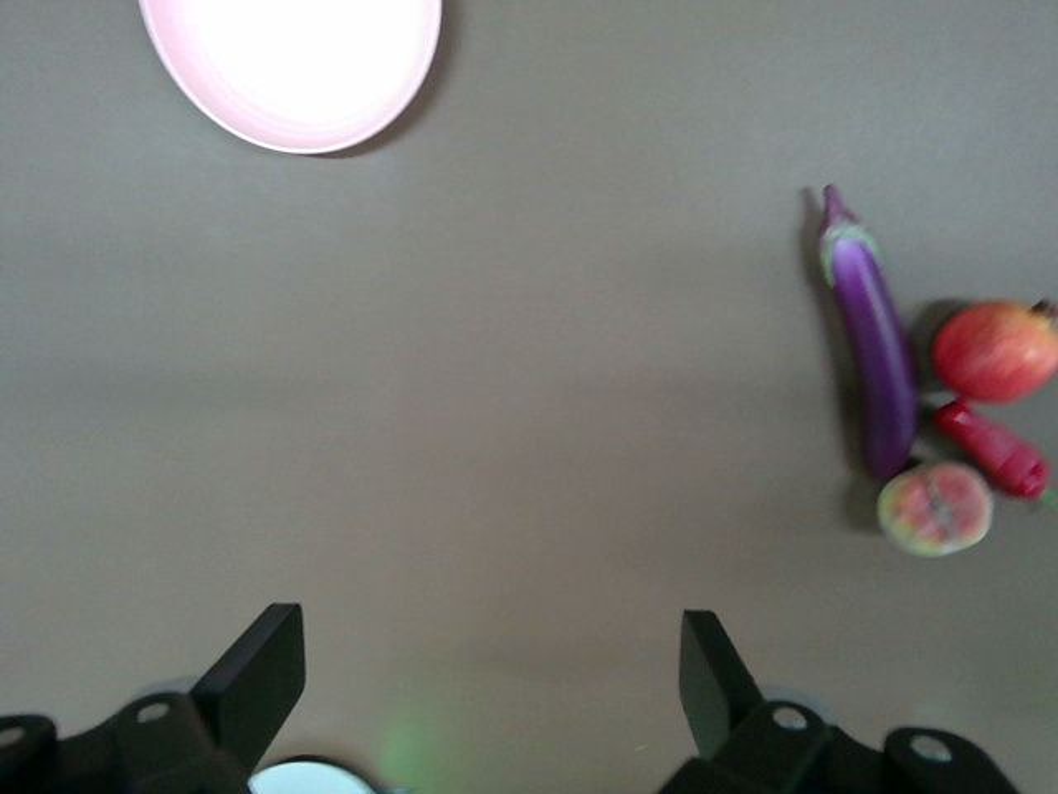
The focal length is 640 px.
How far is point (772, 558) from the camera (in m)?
0.583
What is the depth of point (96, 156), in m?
0.471
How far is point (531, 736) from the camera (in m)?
0.645
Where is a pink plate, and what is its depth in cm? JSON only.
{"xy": [296, 68], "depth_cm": 44.7}
